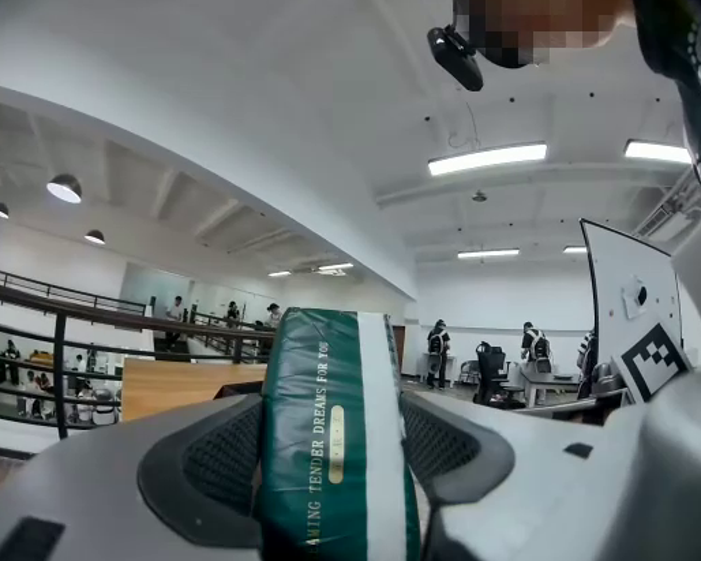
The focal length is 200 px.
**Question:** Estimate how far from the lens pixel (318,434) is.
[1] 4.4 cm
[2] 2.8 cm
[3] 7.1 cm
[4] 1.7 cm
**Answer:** 3

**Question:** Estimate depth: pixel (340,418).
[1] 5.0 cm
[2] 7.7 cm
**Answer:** 2

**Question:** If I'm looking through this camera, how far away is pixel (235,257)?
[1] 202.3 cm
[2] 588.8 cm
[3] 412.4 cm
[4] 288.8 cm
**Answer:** 2

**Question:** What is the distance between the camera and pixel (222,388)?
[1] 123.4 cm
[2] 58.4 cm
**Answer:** 2

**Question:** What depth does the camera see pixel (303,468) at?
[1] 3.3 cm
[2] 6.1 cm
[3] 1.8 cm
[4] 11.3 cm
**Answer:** 2

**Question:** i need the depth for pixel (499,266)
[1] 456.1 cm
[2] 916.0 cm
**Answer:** 1

